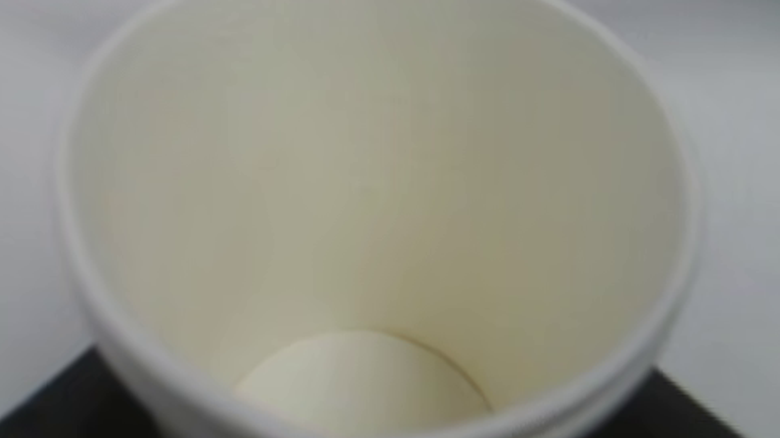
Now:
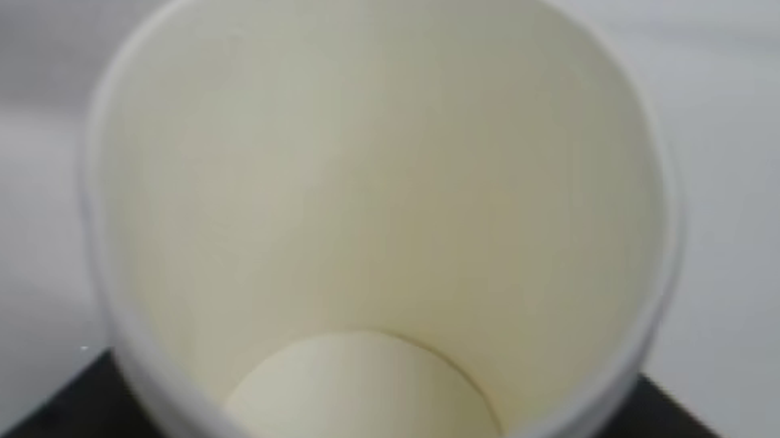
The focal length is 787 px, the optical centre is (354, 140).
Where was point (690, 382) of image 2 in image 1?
out of view
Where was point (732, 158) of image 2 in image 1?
out of view
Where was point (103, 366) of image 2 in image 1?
on the gripper
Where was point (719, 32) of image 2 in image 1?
out of view
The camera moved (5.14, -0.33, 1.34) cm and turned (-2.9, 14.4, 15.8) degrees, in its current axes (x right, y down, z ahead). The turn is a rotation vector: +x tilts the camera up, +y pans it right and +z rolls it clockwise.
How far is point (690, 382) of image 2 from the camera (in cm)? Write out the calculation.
In image 1: out of view, so can't triangulate
Depth by eye ≈ 21.0 cm
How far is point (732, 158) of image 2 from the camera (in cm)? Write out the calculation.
In image 1: out of view, so can't triangulate
Depth by eye ≈ 26.9 cm
